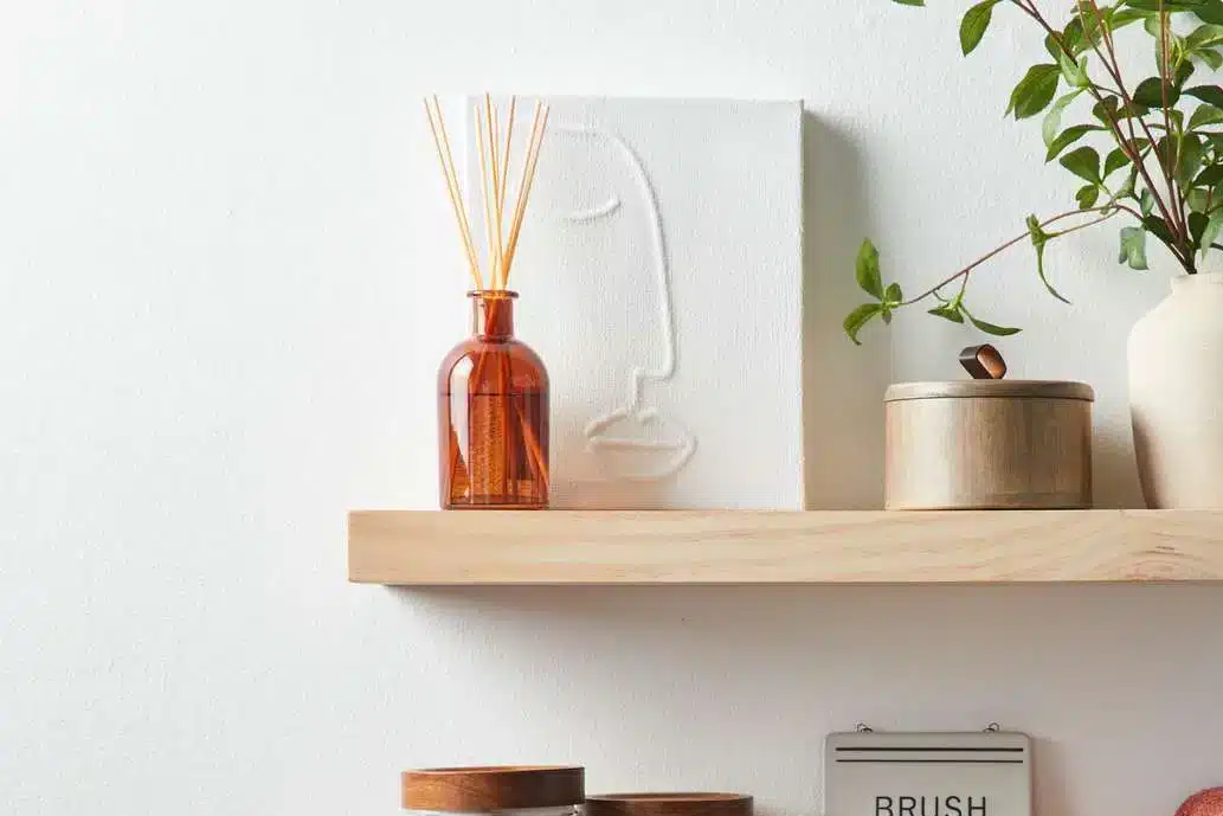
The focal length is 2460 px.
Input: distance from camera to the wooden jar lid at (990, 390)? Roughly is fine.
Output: about 5 feet
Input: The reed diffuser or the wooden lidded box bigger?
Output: the reed diffuser
